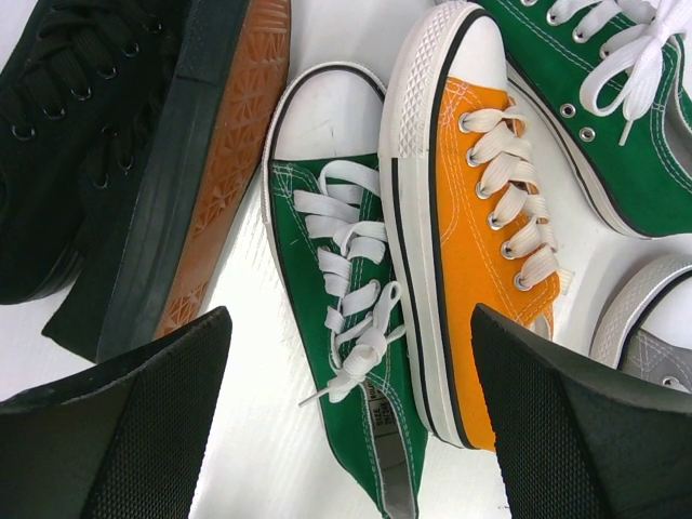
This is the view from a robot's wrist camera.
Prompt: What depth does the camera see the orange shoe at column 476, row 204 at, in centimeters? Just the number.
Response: 21.2

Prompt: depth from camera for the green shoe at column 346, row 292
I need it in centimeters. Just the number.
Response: 22.0

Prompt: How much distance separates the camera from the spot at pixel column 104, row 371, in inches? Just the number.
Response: 3.5

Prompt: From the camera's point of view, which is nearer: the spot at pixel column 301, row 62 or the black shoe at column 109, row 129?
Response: black shoe at column 109, row 129

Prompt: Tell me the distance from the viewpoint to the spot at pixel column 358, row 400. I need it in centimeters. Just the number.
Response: 23.8

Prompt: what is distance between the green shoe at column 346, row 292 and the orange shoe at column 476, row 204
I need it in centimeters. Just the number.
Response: 7.9

